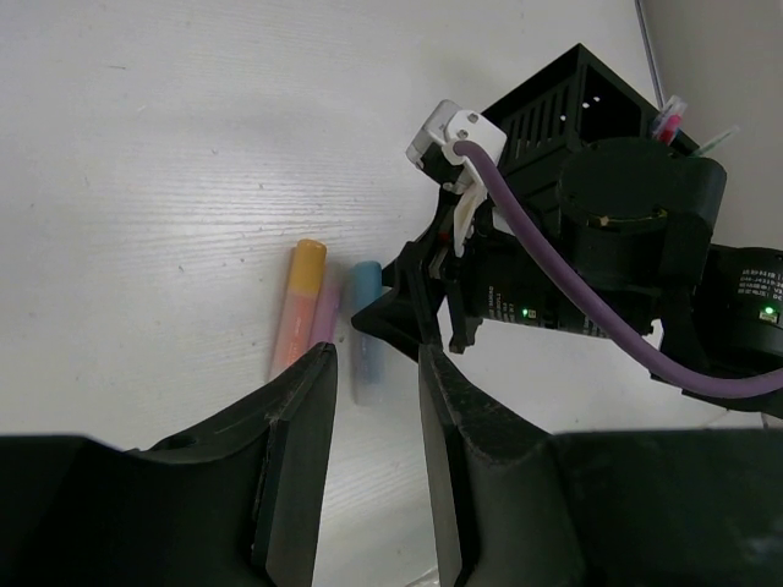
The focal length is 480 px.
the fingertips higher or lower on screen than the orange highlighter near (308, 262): lower
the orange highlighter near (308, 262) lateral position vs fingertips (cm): left: 5.9
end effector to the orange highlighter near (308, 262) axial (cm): 17.1
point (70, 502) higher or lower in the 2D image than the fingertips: lower
